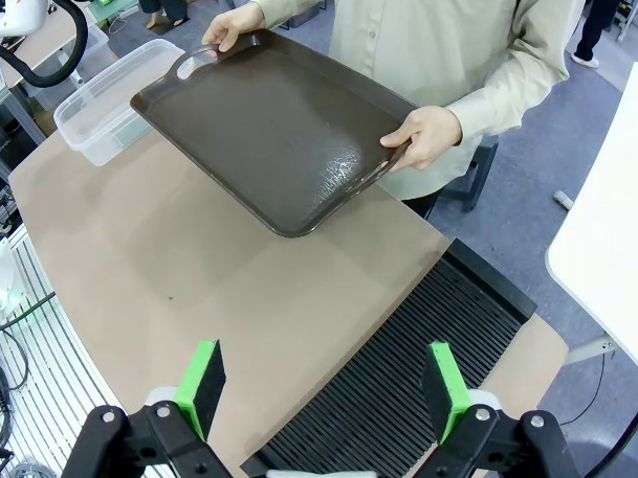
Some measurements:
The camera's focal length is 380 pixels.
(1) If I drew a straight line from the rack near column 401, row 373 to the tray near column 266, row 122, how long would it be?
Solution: 42.2 cm
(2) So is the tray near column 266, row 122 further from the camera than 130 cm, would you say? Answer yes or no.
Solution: No
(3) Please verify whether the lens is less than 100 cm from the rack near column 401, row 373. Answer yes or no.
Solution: Yes
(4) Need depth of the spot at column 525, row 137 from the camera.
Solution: I'd estimate 188.6 cm.
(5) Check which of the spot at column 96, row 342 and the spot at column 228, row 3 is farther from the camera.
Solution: The spot at column 228, row 3.
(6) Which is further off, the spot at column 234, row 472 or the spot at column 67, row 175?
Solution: My answer is the spot at column 67, row 175.
